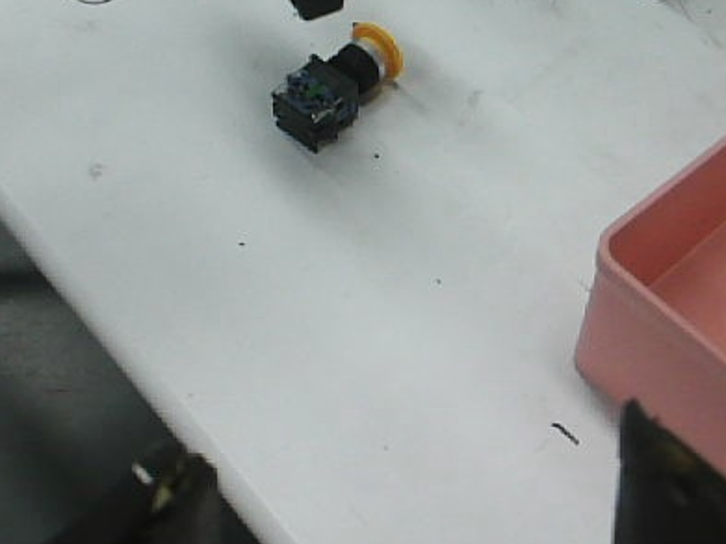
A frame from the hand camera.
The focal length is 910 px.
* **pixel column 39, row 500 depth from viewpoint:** 1204 mm
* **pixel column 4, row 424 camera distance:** 1255 mm
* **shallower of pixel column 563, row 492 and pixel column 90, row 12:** pixel column 563, row 492
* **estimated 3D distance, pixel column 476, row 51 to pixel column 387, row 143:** 97 mm
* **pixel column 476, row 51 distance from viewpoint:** 573 mm
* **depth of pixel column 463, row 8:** 593 mm
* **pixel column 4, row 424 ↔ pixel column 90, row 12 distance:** 833 mm
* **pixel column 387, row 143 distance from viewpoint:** 530 mm
